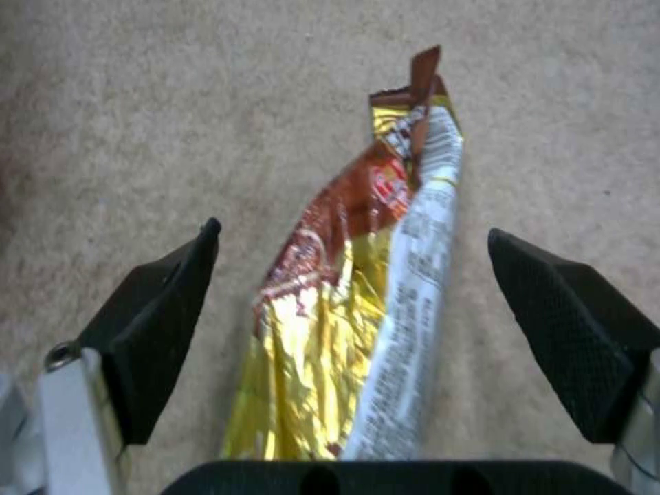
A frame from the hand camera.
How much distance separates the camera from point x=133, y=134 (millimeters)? 185 millimeters from the camera.
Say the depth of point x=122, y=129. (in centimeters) Depth: 18.6 centimeters.
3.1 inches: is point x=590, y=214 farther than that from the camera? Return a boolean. true
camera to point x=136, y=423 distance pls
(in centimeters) Depth: 7.6 centimeters.
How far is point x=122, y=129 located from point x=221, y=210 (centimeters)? I'd say 7.3 centimeters.
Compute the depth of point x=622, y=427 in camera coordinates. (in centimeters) The depth is 7.5 centimeters.
